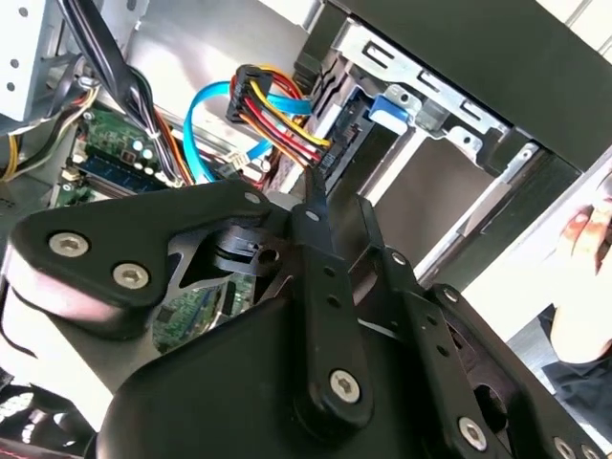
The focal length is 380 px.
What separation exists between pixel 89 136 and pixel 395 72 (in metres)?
0.269

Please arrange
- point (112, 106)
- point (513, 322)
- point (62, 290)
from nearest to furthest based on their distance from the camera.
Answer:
point (62, 290) → point (112, 106) → point (513, 322)

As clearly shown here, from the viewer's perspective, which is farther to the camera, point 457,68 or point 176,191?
point 457,68

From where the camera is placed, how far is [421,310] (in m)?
0.095

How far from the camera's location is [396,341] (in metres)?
0.091

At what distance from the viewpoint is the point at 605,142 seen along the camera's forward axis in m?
0.155

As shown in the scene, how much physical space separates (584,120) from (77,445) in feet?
1.339

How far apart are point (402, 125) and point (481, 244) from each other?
0.227 feet

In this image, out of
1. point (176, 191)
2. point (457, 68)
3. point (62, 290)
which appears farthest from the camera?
point (457, 68)

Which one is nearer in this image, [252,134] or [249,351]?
[249,351]

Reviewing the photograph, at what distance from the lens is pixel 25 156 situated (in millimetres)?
315

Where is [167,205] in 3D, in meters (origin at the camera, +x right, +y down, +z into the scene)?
(-0.033, -0.005, 0.090)

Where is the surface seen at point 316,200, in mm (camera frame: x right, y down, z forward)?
(4, -9, 130)

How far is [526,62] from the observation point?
0.139 metres

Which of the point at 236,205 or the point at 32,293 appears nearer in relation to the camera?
the point at 32,293

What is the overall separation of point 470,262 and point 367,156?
0.237 ft

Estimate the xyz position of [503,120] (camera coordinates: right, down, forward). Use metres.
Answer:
(0.082, -0.044, 0.154)

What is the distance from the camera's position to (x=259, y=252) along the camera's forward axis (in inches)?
4.26

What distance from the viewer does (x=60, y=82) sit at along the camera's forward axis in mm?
224

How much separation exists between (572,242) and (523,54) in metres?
0.312

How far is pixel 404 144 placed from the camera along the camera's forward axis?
0.176 m

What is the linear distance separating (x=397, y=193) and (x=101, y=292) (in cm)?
26.2

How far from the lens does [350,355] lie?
7.1 cm
